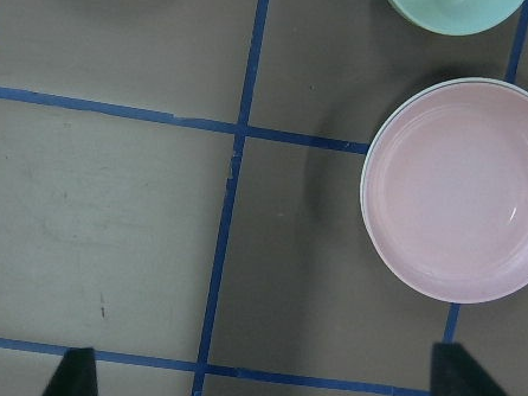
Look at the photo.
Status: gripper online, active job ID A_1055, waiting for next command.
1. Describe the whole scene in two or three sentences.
A shallow, round, pale pink dish sits on a grey surface marked with a grid of dark blue lines, and part of a pale green round dish shows at the top edge. Dark, blurry shapes, probably the gripper's fingertips, appear in the bottom corners.
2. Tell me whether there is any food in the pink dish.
No, the pink dish is empty.
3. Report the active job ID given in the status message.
The active job ID is A_1055.
4. Project the fingertip-to-pale pink plate seen at x=471, y=189 vector onto the approach axis: how long is it (cm)? Just the number.
36.9
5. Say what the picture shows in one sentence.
The picture shows a pale pink round dish and part of a pale green one on a grey surface crossed by dark blue lines.
